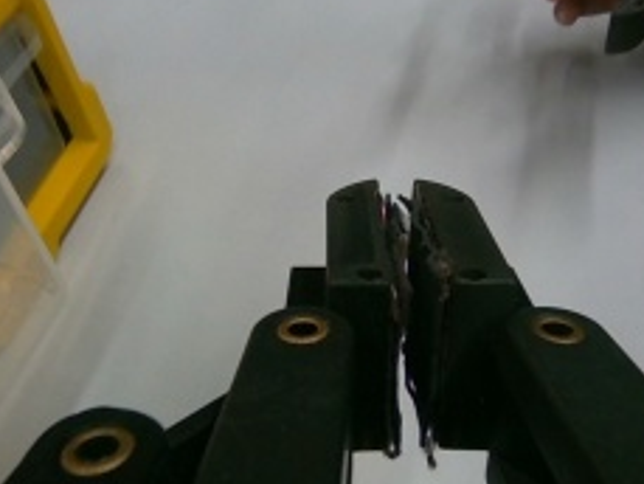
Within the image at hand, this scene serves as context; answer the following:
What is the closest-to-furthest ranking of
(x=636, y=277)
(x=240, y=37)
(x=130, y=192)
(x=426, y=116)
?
(x=636, y=277) → (x=130, y=192) → (x=426, y=116) → (x=240, y=37)

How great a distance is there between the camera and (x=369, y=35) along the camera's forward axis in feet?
1.36

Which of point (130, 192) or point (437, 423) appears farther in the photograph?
point (130, 192)

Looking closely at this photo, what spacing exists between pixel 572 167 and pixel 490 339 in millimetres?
294

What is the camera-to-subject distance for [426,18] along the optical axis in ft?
1.39

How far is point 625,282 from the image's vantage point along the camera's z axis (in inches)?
11.74

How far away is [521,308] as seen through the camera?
0.08 meters

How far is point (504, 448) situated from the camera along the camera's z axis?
0.08 metres

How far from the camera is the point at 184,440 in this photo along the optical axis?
69 mm

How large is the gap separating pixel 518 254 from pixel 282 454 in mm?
274

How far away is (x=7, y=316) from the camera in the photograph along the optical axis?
0.28 metres

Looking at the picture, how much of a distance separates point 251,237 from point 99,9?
0.24 meters

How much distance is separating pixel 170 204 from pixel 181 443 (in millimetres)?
277

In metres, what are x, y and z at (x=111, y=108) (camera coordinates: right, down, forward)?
(-0.131, -0.083, 0.378)

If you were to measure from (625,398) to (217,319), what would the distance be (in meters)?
0.25

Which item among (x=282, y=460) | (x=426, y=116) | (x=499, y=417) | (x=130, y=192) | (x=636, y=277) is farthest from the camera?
(x=426, y=116)

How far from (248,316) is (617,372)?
238 millimetres

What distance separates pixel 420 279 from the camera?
90 mm

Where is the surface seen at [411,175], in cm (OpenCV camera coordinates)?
(5.1, -3.7, 34.2)

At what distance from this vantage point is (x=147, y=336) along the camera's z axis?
0.948 feet

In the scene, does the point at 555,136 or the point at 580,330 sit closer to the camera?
the point at 580,330

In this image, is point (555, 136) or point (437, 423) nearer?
point (437, 423)

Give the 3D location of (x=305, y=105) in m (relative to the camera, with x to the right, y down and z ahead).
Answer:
(-0.010, -0.085, 0.376)
